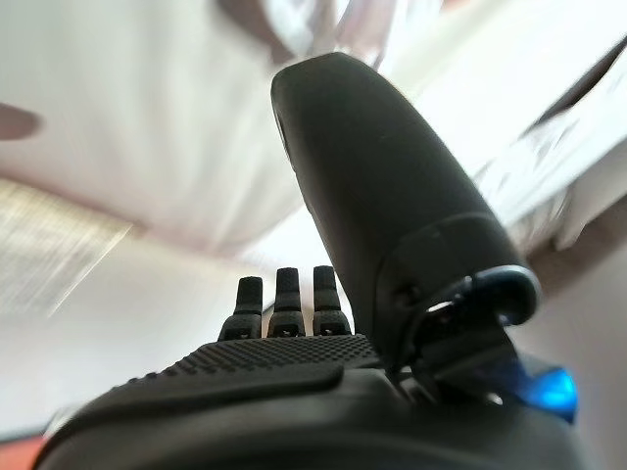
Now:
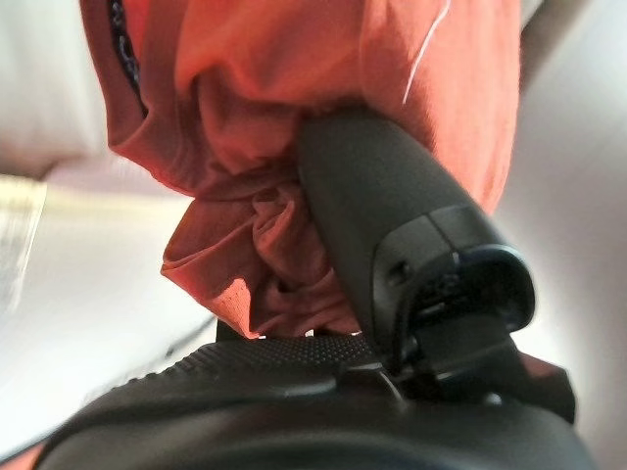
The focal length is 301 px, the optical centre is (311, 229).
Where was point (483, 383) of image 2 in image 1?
on the gripper
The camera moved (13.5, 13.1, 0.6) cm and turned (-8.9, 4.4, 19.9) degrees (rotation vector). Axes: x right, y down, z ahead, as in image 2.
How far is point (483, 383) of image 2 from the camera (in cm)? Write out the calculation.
Same point in image 1: it moves with the camera, so can't triangulate
Estimated depth ≈ 4.8 cm
